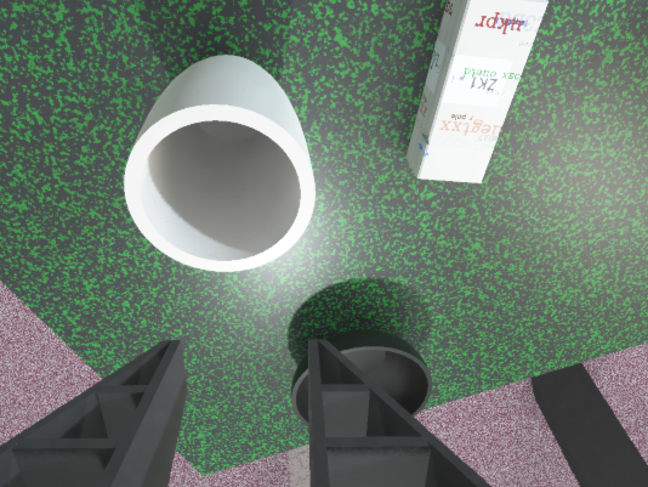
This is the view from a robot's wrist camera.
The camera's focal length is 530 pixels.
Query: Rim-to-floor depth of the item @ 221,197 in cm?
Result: 7.5 centimeters
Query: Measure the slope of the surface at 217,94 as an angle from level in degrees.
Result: 89 deg
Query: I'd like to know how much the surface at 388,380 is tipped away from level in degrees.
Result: 41 deg
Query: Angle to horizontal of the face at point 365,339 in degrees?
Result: 82 deg
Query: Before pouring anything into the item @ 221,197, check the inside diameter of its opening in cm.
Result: 4.9 centimeters
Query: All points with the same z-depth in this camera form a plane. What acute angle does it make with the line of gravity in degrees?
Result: 54 deg
